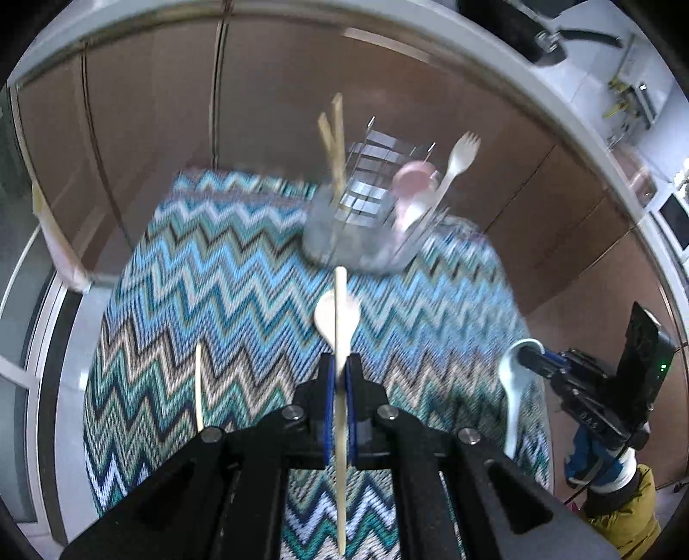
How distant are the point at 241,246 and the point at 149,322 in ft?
0.480

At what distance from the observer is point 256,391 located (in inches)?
9.09

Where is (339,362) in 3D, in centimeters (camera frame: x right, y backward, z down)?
(-0.1, -11.5, 3.2)

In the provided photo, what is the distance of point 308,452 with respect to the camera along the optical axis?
6.5 cm

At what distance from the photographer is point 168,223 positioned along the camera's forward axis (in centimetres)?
29.4

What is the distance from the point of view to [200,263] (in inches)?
11.06

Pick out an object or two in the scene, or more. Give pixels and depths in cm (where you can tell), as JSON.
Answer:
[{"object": "thin pale chopstick", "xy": [340, 327]}, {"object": "pale fork", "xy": [456, 161], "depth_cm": 24.6}, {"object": "zigzag cloth", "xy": [224, 293], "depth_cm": 27.2}]

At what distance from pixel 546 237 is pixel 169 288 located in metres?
0.802

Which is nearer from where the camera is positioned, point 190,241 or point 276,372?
point 276,372

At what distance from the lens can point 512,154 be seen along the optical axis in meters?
0.350

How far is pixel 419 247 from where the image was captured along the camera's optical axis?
0.310m

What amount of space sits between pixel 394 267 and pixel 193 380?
268 millimetres

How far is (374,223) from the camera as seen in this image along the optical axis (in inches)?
10.36

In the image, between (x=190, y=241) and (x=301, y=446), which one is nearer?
(x=301, y=446)

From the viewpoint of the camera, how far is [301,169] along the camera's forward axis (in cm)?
39.4

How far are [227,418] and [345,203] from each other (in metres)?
0.241

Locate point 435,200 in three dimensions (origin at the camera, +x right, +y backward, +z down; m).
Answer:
(0.108, -0.278, -0.102)

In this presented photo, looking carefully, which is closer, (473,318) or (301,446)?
(301,446)
